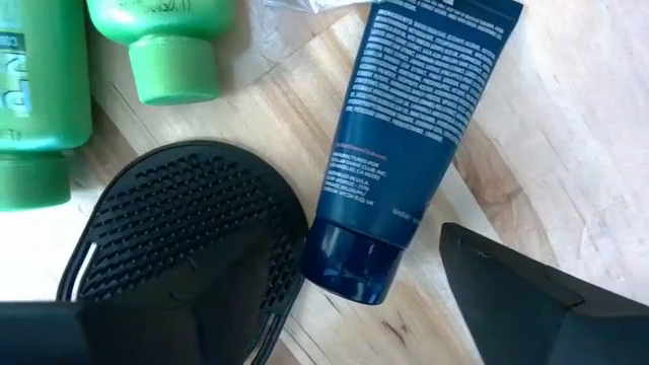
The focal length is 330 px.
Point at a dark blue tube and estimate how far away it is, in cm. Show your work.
Position in the image: (407, 132)
Edge pixels: (342, 108), (451, 159)
Size in the image = sqrt((451 - 342)**2 + (159 - 108)**2) = 120 px
Physical size ~ 3.7 cm
Distance from the camera = focal length * physical size / size in the image = 330 * 3.7 / 120 = 10.2 cm
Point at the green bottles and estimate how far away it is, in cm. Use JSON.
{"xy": [41, 101], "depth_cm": 9.1}
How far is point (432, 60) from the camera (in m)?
0.096
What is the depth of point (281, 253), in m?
0.116
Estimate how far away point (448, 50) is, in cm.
9.7
